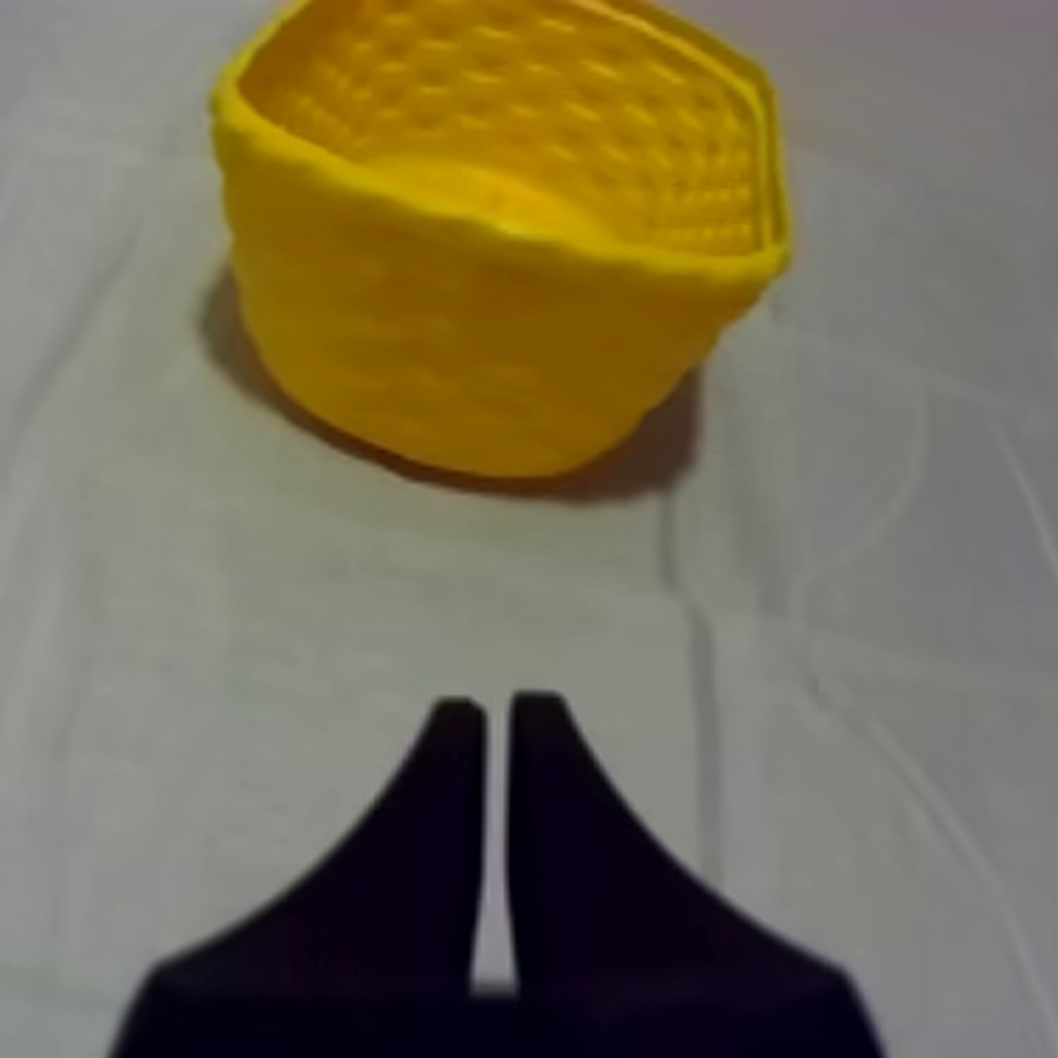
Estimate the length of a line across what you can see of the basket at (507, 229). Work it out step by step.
Physical size ≈ 16.7 cm
Edges: (232, 240), (792, 240)
Size in pixels = 792 − 232 = 560 px
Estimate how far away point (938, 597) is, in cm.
39.2
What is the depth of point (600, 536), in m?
0.362
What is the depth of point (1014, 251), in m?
0.619
